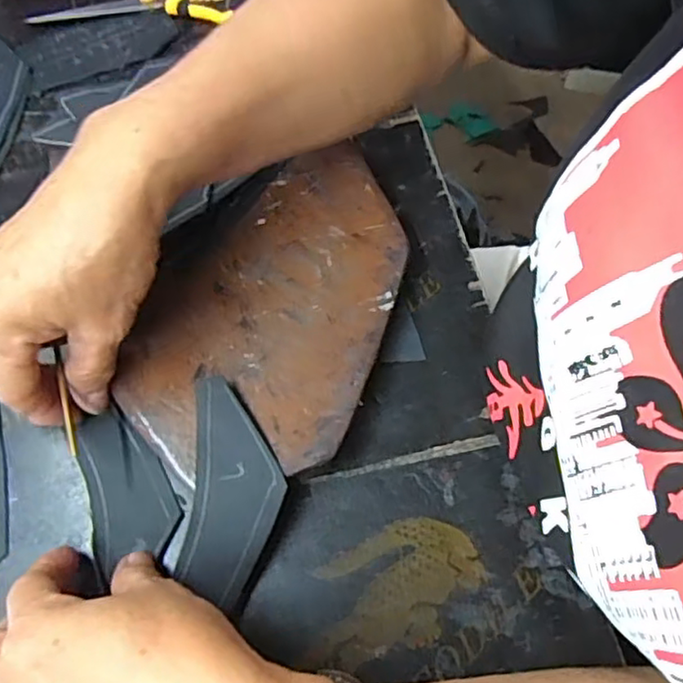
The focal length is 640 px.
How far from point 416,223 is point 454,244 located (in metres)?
0.026

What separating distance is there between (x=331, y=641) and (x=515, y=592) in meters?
0.089

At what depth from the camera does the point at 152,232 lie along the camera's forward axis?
27.8 cm

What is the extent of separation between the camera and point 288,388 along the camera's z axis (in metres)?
0.321

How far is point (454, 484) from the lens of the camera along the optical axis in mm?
316

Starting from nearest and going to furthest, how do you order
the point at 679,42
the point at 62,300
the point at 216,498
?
the point at 679,42, the point at 62,300, the point at 216,498

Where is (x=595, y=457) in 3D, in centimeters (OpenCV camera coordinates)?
(9.1, 4.2, 22.4)

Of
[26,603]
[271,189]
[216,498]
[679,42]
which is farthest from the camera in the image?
[271,189]

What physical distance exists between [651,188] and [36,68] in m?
0.413

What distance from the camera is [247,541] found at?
292mm

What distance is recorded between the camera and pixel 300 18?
0.295 metres

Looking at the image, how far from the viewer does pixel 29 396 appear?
11.61 inches

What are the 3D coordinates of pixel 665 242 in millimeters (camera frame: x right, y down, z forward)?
(103, -31, 203)

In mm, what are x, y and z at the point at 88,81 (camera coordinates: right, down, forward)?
(-169, -172, 446)

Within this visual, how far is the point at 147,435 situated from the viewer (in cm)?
31.7

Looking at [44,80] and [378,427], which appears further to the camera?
[44,80]

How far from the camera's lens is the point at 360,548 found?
0.304m

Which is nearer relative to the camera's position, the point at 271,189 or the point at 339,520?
the point at 339,520

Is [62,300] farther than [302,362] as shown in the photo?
No

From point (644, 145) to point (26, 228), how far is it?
23.4 cm

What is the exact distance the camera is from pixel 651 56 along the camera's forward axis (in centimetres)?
20.3

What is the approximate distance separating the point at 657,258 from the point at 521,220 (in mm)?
1038

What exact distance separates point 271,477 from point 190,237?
0.147m
